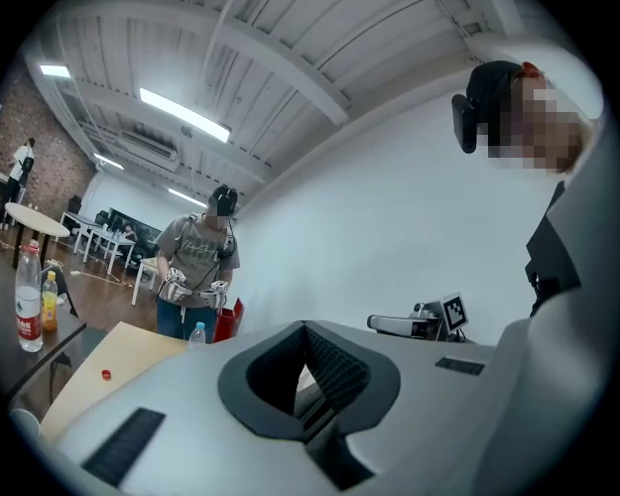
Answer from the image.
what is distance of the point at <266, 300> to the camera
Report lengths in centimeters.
142.3 cm
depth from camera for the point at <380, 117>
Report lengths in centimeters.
100.2 cm
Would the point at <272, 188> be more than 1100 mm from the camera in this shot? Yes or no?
yes
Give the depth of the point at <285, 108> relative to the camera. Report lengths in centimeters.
138.7 cm
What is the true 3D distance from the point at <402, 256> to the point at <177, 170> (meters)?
4.771 m
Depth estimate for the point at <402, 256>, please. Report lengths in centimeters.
67.9 cm
